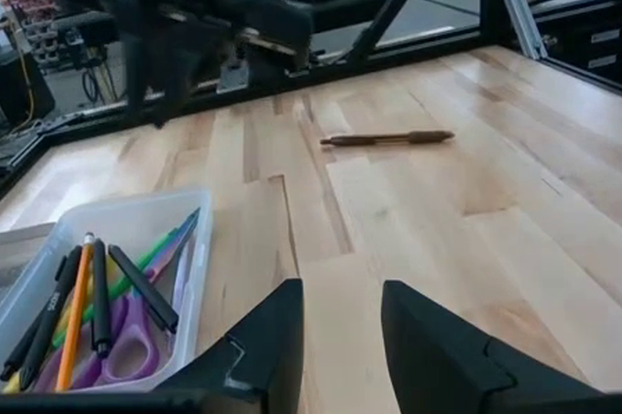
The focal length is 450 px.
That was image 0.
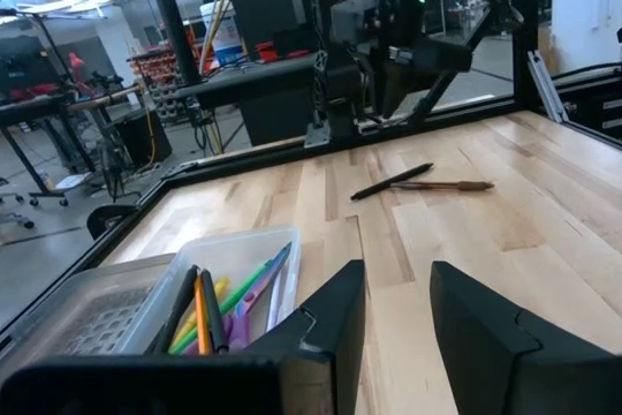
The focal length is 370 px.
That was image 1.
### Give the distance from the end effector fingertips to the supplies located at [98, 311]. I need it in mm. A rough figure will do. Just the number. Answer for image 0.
243

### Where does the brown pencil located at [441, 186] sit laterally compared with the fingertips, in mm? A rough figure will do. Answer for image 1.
right by 95

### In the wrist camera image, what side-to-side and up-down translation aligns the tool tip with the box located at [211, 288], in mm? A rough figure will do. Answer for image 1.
left by 159, then down by 138

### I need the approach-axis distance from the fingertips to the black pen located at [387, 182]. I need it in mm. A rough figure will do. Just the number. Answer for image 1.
436

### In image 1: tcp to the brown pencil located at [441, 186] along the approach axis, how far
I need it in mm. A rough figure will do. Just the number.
396

